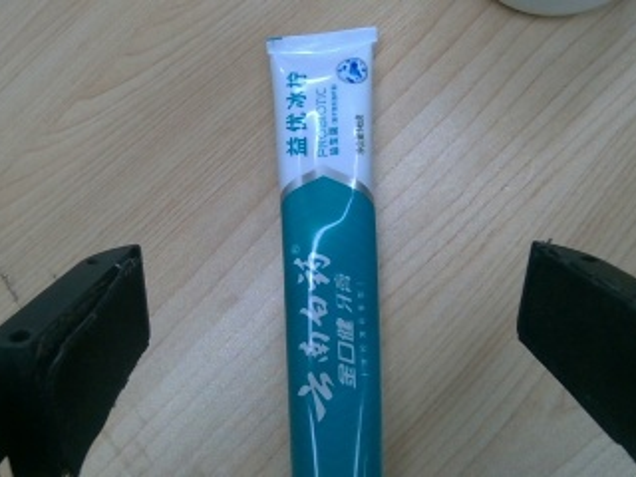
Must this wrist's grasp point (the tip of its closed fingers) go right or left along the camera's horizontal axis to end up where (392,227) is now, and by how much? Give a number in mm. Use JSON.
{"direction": "right", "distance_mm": 27}

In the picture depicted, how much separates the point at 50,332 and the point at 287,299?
0.095 metres

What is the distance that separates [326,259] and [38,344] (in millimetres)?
101

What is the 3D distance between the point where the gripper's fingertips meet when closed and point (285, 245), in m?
0.044

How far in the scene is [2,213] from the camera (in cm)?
19.4

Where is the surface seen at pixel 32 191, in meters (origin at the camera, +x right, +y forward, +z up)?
(-0.135, 0.194, 0.022)

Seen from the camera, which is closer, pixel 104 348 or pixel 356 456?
pixel 104 348

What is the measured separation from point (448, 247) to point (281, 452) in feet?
0.327

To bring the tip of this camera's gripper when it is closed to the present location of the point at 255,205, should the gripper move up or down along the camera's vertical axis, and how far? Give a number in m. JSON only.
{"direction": "up", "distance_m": 0.021}

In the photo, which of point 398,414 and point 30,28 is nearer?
point 398,414

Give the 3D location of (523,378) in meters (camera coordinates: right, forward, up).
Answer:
(0.072, 0.156, -0.049)

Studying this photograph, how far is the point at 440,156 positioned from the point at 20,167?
19.3cm

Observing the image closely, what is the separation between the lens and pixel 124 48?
0.202m

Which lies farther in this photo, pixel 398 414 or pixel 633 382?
pixel 398 414

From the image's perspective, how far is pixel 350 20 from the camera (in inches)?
7.48

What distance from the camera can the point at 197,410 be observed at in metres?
0.168

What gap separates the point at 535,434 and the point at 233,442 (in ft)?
0.355

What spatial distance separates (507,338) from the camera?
6.26 inches

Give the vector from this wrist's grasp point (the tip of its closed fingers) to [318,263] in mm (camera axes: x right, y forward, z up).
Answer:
(-2, 35, -1)

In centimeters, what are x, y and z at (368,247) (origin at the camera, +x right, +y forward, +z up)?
(1.8, 15.4, -0.3)

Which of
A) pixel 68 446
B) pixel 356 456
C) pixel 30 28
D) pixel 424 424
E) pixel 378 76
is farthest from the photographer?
pixel 30 28

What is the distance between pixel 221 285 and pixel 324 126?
76 millimetres

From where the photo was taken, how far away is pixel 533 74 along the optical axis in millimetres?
176

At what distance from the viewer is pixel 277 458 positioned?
0.161 metres

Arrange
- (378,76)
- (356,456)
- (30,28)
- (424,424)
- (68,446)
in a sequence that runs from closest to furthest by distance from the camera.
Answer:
(68,446)
(356,456)
(424,424)
(378,76)
(30,28)

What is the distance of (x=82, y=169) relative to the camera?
0.193m

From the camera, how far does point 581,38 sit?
0.577 ft
